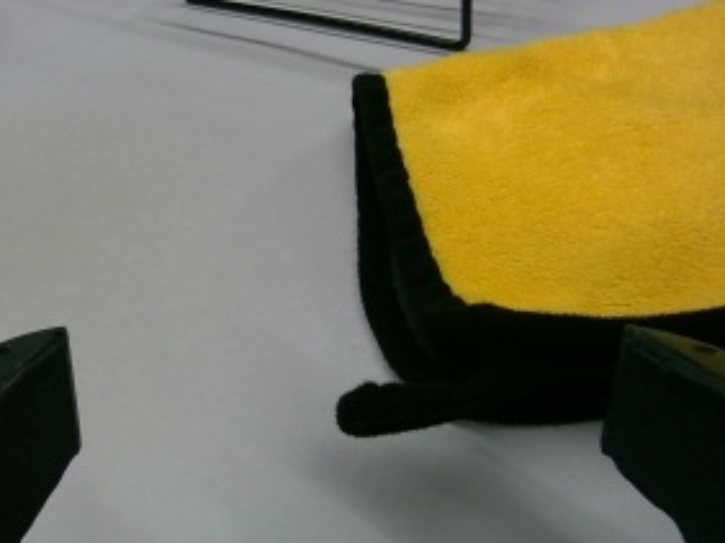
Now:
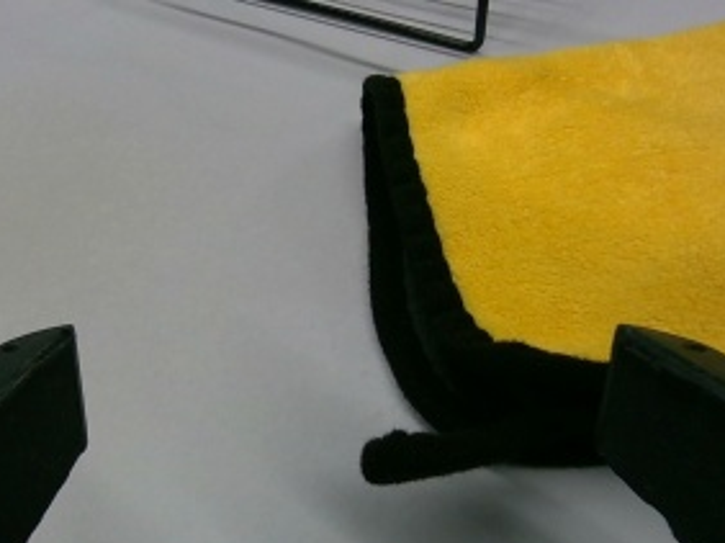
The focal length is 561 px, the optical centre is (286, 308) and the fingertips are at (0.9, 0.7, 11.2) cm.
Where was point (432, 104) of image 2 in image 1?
[415, 96]
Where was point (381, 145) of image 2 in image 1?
[367, 136]
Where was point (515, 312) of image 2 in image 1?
[490, 281]
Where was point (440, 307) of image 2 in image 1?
[420, 279]
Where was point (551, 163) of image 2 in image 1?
[529, 144]
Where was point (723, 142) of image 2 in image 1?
[695, 116]
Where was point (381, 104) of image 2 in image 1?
[367, 99]
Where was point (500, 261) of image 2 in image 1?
[477, 236]
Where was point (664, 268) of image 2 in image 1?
[632, 233]
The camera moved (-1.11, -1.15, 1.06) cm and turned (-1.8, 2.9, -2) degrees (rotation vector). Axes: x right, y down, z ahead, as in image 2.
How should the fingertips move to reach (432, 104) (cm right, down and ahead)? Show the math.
Same point in image 1: (415, 96)
Lens distortion: small
Without the rotation = (415, 96) rotated by (1.8, -2.9, 2) degrees = (394, 82)
Disparity in x = 394 - 432 = -38 px
Pixels from centre = 394 - 286 = 108 px
Depth = (focal length * move right - pixels from centre * move ahead) / disparity = (561 * (-1.11) - 108 * 1.06) / (-38) = (-622.71 - 114.48) / (-38) = -737.19 / (-38) = 19.4 cm
Right of the camera = (x - centre x) * depth / focal length = (432 - 286) * 19.4 / 561 = 5.0 cm
Down from the camera = (y - centre y) * depth / focal length = (104 - 308) * 19.4 / 561 = -7.1 cm
From the fingertips = (right, down, depth) - fingertips = (5.0, -7.1, 19.4) - (0.9, 0.7, 11.2) = (4.1, -7.8, 8.2) cm
Between the fingers? no
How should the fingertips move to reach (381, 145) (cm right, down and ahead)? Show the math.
Same point in image 1: (367, 136)
Lens distortion: small
Without the rotation = (367, 136) rotated by (1.8, -2.9, 2) degrees = (345, 120)
Disparity in x = 345 - 381 = -36 px
Pixels from centre = 345 - 286 = 59 px
Depth = (focal length * move right - pixels from centre * move ahead) / disparity = (561 * (-1.11) - 59 * 1.06) / (-36) = (-622.71 - 62.54) / (-36) = -685.25 / (-36) = 19.0 cm
Right of the camera = (x - centre x) * depth / focal length = (381 - 286) * 19.0 / 561 = 3.2 cm
Down from the camera = (y - centre y) * depth / focal length = (145 - 308) * 19.0 / 561 = -5.5 cm
From the fingertips = (right, down, depth) - fingertips = (3.2, -5.5, 19.0) - (0.9, 0.7, 11.2) = (2.3, -6.2, 7.8) cm
Between the fingers? no
